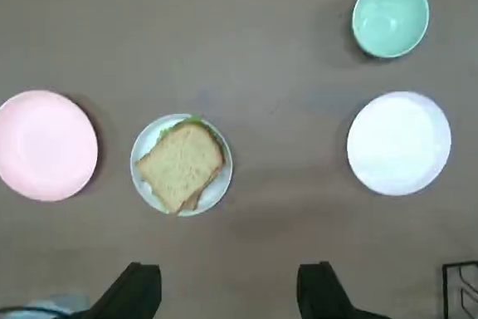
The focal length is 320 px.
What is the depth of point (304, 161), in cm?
59.6
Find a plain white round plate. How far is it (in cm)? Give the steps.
Location: (399, 143)
Edge pixels: (348, 143), (451, 143)
Size in pixels = 451 - 348 = 103 px
Real size ≈ 18.5 cm
Distance from the camera = focal length * real size / size in pixels = 320 * 18.5 / 103 = 57.5 cm
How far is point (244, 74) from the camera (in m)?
0.575
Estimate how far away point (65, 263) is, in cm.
63.7
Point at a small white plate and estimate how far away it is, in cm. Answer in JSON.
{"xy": [212, 193], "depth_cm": 59.9}
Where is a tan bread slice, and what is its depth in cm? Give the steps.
Location: (183, 164)
Edge pixels: (155, 193), (215, 139)
Size in pixels = sqrt((215 - 155)^2 + (193 - 139)^2) = 81 px
Real size ≈ 14.0 cm
Distance from the camera = focal length * real size / size in pixels = 320 * 14.0 / 81 = 55.3 cm
